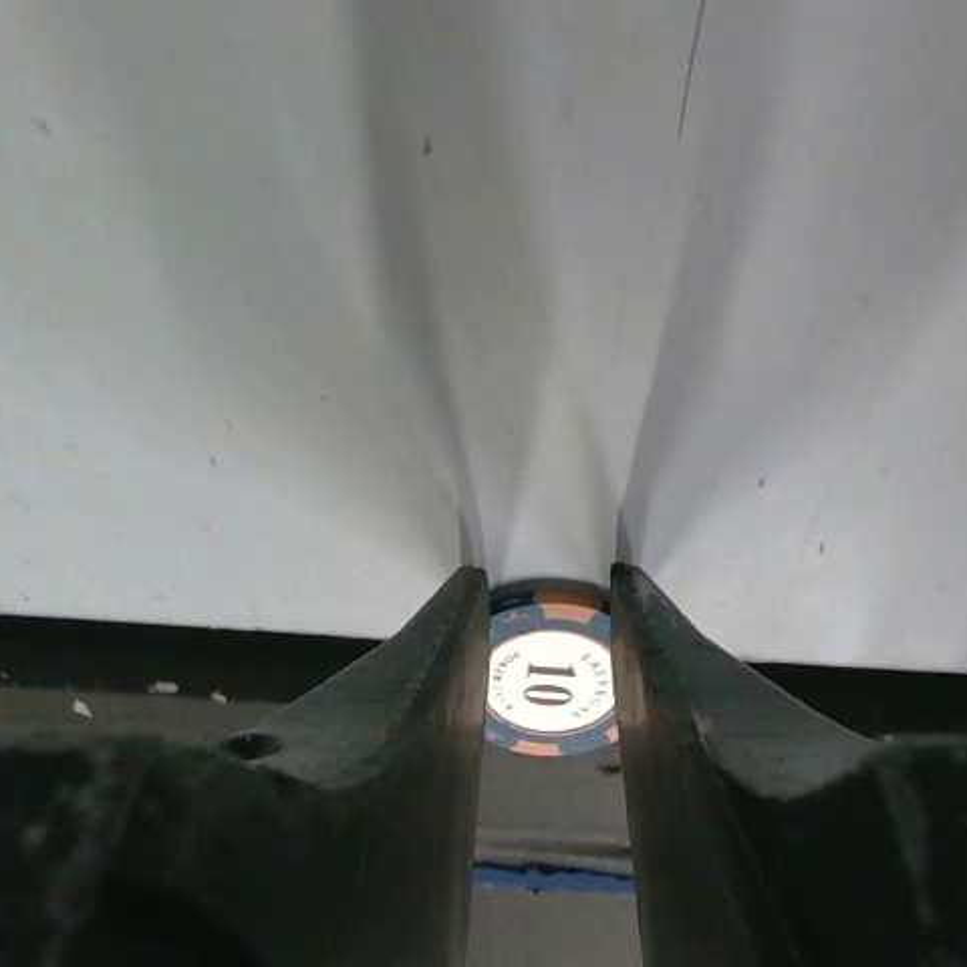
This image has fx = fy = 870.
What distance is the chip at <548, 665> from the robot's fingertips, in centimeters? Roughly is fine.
2 cm

